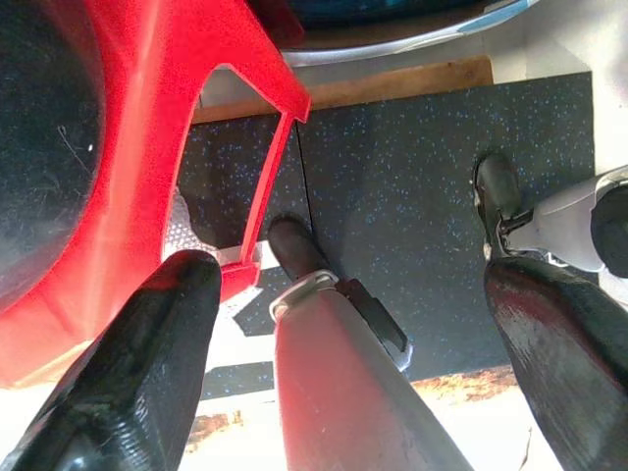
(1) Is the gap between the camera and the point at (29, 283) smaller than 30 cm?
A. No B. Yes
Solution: B
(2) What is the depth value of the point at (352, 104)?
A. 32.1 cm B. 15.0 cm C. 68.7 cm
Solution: C
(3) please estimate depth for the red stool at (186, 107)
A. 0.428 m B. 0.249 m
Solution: B
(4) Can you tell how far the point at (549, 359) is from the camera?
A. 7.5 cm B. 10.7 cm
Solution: A
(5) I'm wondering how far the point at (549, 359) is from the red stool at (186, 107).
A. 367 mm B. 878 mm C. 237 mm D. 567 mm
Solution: C
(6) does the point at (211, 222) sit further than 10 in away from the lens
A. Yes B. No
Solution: A
